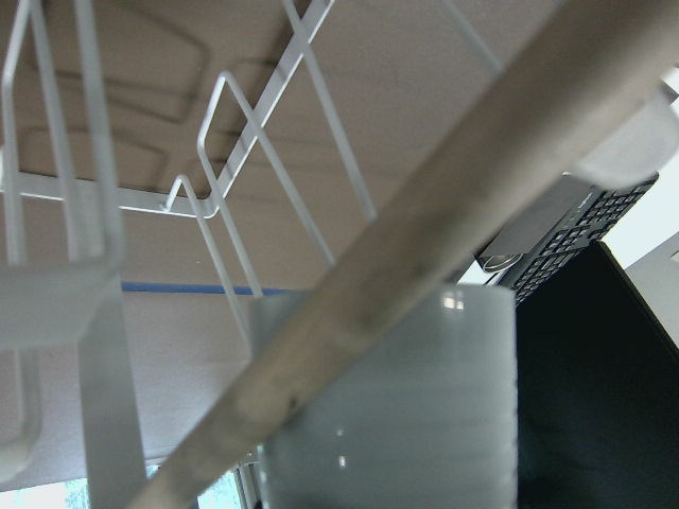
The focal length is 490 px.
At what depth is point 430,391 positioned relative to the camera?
0.09 m

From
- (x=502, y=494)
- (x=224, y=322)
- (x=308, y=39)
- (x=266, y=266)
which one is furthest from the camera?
(x=224, y=322)

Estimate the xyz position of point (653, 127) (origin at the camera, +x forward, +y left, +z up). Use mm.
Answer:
(91, -58, 23)

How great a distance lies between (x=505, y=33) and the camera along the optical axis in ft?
0.88

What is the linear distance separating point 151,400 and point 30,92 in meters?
0.36

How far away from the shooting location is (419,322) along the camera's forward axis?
0.09 meters

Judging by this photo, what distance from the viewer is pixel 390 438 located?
0.09 meters

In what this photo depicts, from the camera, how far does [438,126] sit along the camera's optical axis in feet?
1.01

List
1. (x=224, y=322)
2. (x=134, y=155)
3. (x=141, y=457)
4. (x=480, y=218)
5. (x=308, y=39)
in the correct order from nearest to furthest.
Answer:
(x=480, y=218)
(x=141, y=457)
(x=308, y=39)
(x=134, y=155)
(x=224, y=322)

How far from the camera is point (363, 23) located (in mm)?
233

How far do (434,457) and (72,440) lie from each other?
0.53 meters

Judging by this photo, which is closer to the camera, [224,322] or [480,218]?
[480,218]

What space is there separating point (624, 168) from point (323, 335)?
0.232ft

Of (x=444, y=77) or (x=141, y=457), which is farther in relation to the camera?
(x=444, y=77)

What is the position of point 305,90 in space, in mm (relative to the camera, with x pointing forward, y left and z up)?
(252, 18, 83)

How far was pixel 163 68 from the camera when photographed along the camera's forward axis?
21.7 cm

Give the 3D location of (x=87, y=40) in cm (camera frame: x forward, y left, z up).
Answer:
(19.3, 10.0, 8.4)

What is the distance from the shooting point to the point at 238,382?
0.10m

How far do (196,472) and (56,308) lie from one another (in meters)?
0.06

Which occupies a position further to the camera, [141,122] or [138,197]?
[138,197]

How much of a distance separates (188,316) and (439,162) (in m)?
0.35

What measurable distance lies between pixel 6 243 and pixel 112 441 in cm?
14.6

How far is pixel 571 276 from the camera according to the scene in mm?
479
